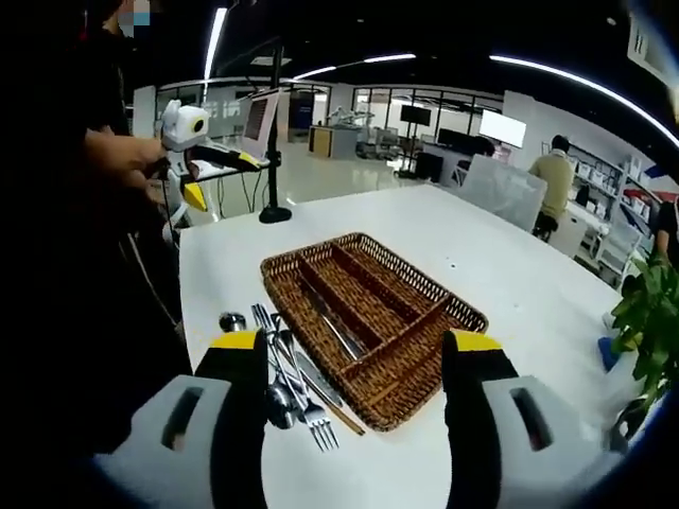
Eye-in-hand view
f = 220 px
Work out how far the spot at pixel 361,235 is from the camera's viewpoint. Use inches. Maybe 20.7 inches.
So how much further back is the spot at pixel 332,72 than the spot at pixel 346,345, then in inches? It's 191.4 inches farther away.
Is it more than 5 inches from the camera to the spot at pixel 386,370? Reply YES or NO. YES
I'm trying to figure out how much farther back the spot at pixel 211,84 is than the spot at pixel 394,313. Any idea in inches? Around 156.1 inches deeper.
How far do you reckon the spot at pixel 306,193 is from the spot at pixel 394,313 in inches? roughly 118.1 inches
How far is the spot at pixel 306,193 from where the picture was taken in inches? Depth: 125.2 inches.
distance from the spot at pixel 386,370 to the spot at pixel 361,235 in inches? I'd say 12.4 inches.
